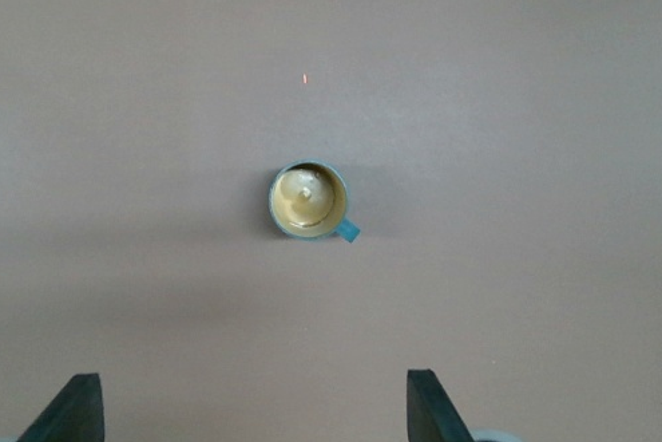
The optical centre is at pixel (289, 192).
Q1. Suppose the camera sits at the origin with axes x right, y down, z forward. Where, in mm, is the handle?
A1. (66, 43, 592)

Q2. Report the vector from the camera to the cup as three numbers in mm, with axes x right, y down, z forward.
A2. (22, 1, 615)

